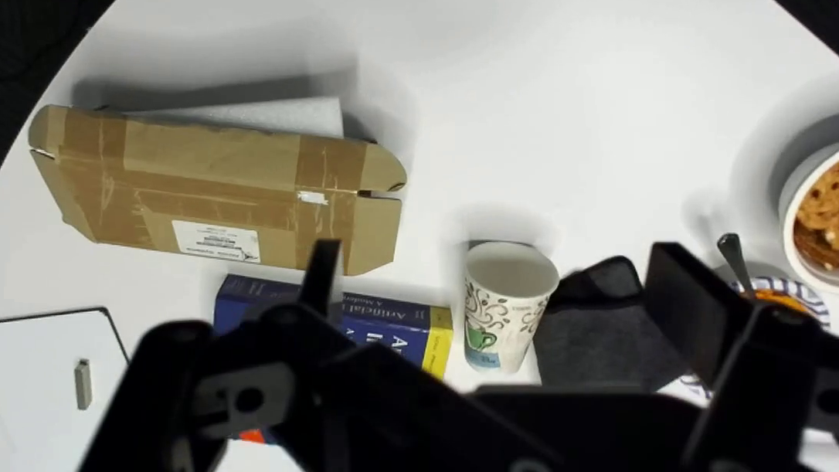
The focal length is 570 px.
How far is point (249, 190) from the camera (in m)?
0.46
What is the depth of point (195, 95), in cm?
53.5
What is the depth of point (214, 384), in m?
0.11
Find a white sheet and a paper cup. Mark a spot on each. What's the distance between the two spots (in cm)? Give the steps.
White sheet: at (272, 118), depth: about 46.0 cm
Paper cup: at (504, 317), depth: about 51.8 cm
Difference across the image: about 26.6 cm
Depth difference = 51.8 - 46.0 = 5.8 cm
Total distance = sqrt(difference across the image^2 + depth difference^2) = sqrt(26.6^2 + 5.8^2) = 27.2 cm
